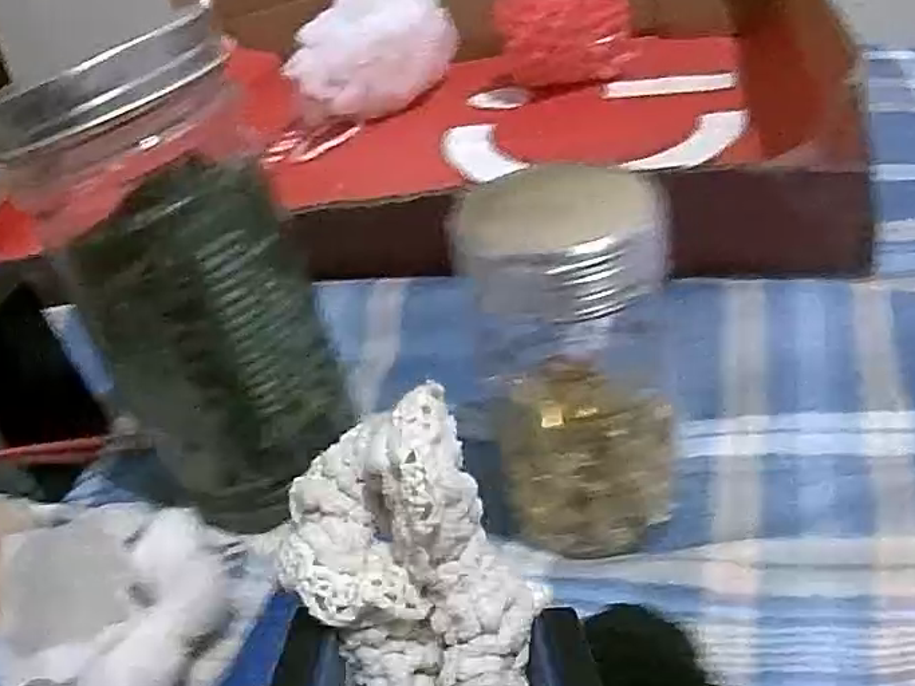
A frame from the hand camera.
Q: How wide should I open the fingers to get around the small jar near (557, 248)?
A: About 1.4 inches
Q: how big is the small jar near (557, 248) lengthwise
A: About 3.4 inches
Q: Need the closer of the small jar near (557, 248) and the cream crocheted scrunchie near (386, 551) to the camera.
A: The cream crocheted scrunchie
